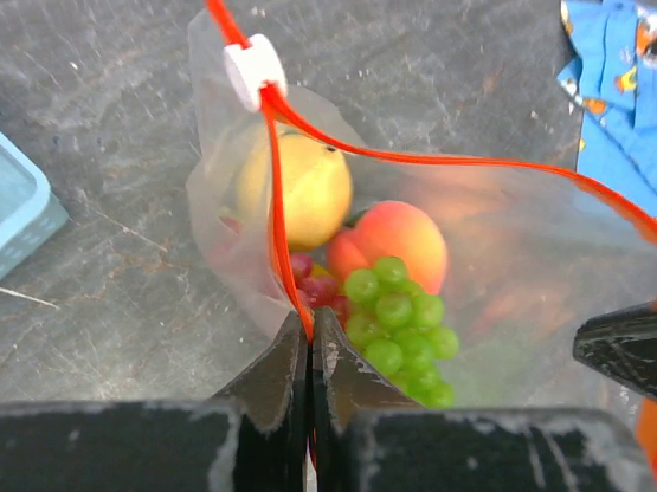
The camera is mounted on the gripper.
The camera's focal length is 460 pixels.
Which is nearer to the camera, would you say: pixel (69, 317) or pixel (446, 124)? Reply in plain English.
Looks like pixel (69, 317).
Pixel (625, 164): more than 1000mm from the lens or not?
no
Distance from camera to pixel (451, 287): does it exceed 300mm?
yes
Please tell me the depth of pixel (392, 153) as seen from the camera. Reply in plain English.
The depth is 418mm.
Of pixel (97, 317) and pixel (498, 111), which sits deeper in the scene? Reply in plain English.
I think pixel (498, 111).
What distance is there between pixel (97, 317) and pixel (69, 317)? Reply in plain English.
20mm or so.
